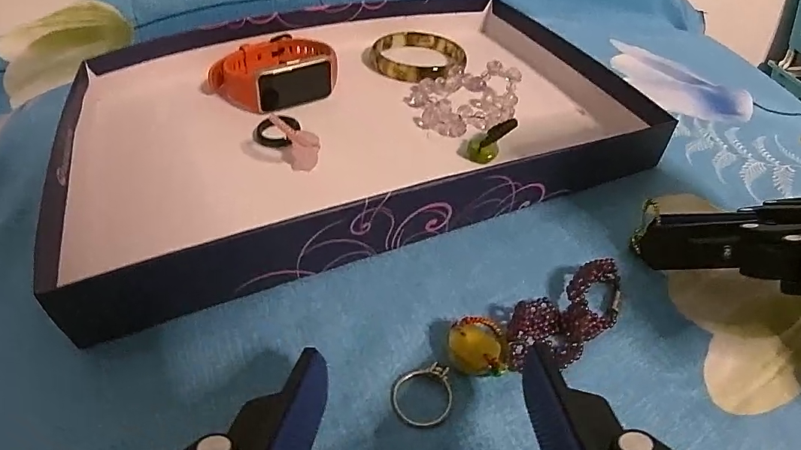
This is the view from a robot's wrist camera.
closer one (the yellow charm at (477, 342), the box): The yellow charm
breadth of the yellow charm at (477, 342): 0.019 m
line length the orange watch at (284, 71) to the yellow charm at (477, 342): 0.164 m
